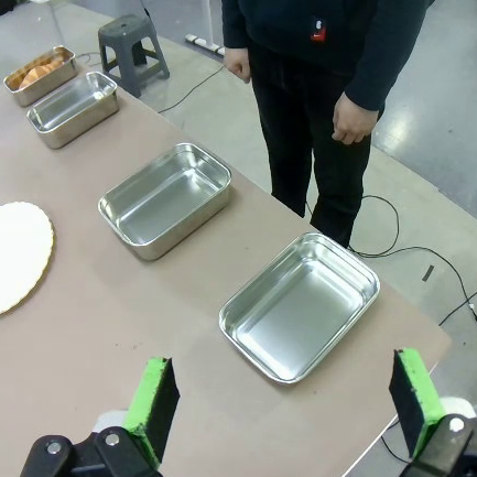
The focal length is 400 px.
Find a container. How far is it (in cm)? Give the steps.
Pixel: (167, 201)
Opposite edges: (119, 235), (218, 159)
Apparent size = √((218 − 119)² + (235 − 159)²) = 125 px
Actual size ≈ 19.1 cm
Depth = focal length × actual size ÷ apparent size = 400 × 19.1 ÷ 125 = 61.1 cm
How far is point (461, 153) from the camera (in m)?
1.906
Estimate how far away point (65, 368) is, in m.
0.478
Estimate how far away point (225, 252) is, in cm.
57.0
